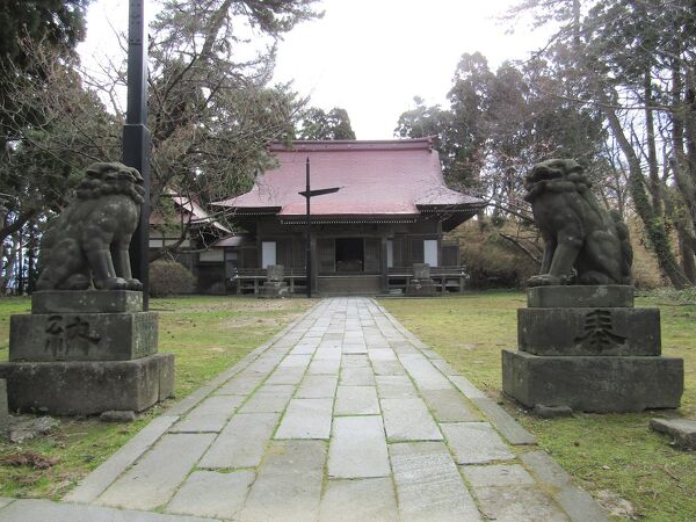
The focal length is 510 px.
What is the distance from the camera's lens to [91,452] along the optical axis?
277 centimetres

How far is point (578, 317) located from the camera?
3.48 m

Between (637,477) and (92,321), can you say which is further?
(92,321)

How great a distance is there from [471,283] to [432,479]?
2568 cm

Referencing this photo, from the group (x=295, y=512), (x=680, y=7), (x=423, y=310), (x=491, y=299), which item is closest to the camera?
(x=295, y=512)

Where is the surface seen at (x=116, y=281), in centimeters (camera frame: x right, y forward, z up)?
(-162, 356, -14)

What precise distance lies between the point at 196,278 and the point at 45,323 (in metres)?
21.7

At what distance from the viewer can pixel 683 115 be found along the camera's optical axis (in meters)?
6.05

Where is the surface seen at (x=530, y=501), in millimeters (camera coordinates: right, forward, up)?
(768, 2114, -1011)

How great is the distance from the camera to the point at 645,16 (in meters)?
6.69

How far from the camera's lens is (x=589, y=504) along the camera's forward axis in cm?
206

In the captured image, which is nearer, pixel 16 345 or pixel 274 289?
pixel 16 345

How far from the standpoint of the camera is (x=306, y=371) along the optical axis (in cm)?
496

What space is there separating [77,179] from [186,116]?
370cm

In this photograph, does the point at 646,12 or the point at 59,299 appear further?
the point at 646,12

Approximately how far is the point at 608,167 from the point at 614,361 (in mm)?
13692

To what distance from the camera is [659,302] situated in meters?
14.5

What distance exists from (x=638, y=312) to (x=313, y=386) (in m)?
2.53

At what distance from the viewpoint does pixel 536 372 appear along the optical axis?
341cm

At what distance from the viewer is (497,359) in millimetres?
5789

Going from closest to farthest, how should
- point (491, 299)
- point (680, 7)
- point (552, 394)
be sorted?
point (552, 394), point (680, 7), point (491, 299)

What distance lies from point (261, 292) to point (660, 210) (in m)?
14.7

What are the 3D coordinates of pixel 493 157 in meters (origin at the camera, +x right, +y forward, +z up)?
(5.08, 17.55, 3.62)
